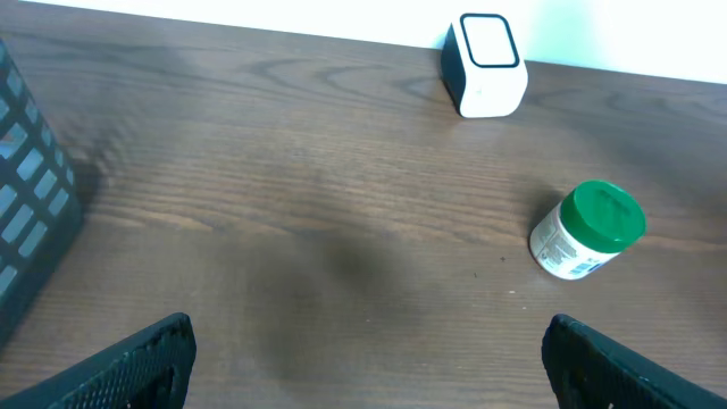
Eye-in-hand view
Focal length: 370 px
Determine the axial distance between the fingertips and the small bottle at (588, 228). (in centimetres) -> 20.1 centimetres.
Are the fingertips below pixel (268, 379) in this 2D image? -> No.
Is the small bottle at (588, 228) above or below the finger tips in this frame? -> Above.
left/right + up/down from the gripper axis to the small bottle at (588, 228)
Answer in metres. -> 0.189 metres right and 0.084 metres down.
